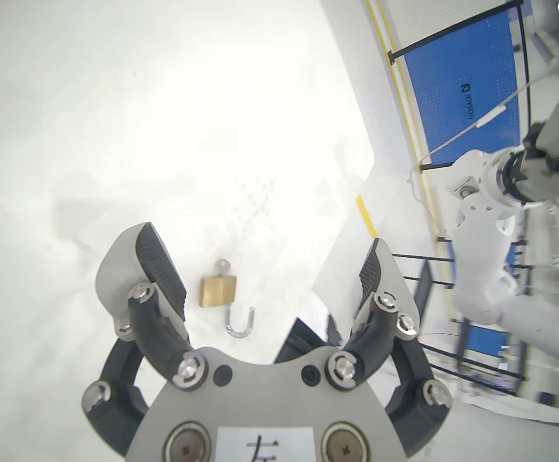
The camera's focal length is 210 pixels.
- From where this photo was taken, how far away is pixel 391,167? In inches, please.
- ~92.8 inches
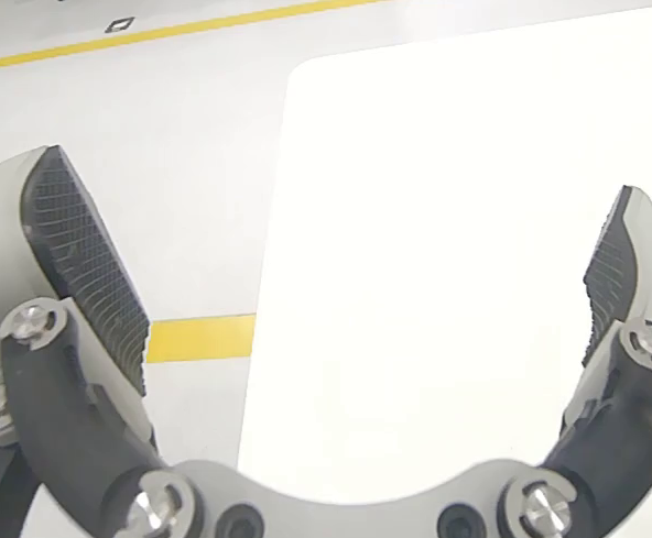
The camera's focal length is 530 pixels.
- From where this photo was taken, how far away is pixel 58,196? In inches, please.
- ~4.5 inches
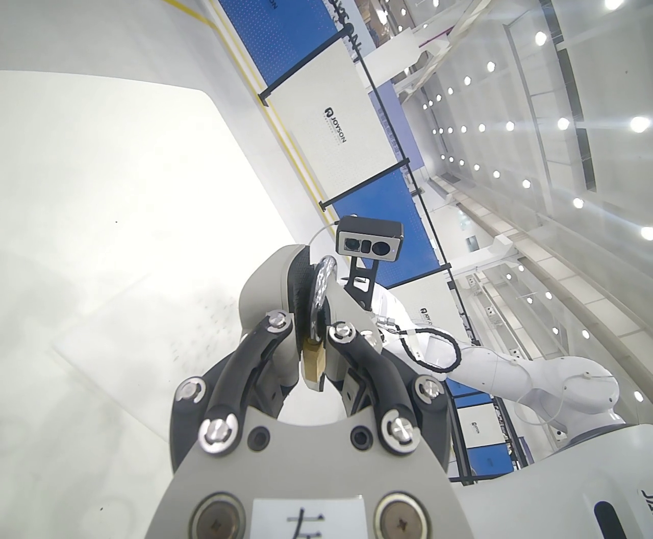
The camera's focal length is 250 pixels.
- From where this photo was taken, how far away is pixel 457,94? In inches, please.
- ~214.3 inches
